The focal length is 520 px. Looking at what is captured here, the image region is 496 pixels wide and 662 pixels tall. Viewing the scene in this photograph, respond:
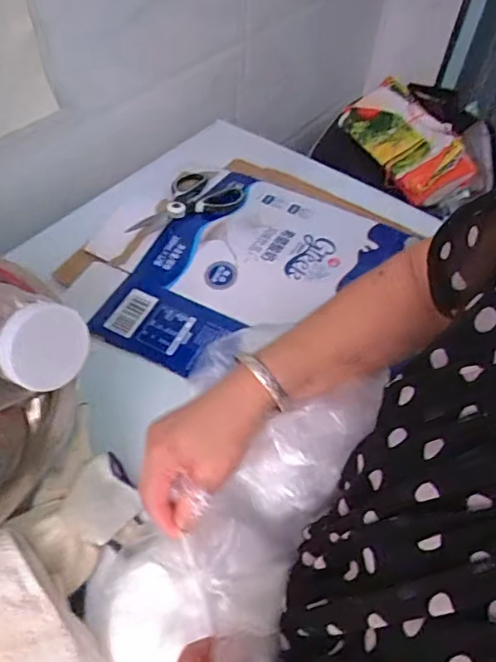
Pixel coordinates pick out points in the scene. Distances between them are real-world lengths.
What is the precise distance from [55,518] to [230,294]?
317 millimetres

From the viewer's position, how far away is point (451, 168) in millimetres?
1056

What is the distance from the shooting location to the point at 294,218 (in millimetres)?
750

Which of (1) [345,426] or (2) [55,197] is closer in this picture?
(1) [345,426]

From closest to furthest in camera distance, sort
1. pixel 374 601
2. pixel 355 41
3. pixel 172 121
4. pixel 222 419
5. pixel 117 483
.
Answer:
pixel 374 601 → pixel 222 419 → pixel 117 483 → pixel 172 121 → pixel 355 41

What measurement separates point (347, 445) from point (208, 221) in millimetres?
409

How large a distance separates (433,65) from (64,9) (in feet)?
3.957

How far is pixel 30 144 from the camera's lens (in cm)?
69.0

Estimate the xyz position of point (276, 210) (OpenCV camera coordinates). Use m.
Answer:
(0.042, -0.175, 0.760)

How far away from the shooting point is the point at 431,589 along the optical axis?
218mm

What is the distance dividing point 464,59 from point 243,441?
1279 millimetres

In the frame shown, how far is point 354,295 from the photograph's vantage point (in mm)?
426

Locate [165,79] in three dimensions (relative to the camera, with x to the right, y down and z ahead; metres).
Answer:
(-0.136, -0.416, 0.865)

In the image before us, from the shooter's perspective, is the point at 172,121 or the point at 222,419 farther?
the point at 172,121

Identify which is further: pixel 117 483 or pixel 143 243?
pixel 143 243

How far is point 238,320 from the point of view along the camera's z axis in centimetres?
62.1

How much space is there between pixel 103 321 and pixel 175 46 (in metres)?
0.516

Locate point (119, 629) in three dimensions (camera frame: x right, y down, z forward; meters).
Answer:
(-0.095, 0.221, 0.387)

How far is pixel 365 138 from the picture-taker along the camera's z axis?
1103 millimetres

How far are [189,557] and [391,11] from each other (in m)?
1.424

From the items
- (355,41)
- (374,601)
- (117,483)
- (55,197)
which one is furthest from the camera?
(355,41)

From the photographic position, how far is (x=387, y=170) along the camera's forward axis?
1.063 metres

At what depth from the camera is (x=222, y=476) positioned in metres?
0.392
